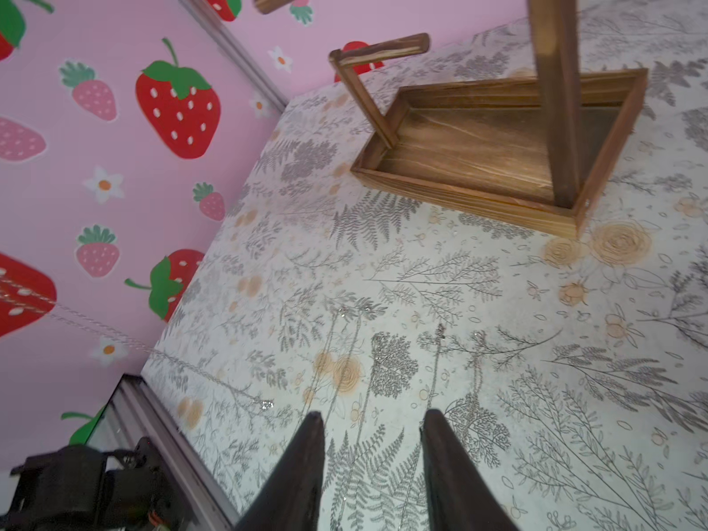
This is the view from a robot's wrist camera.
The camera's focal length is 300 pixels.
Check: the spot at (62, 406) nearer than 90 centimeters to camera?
Yep.

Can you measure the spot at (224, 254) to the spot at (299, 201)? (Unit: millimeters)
167 millimeters.

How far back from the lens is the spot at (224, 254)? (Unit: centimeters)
53.9 centimeters.

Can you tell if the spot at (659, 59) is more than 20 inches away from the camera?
Nope.

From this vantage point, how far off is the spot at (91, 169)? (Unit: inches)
24.0 inches.

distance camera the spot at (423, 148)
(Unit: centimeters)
38.7 centimeters.

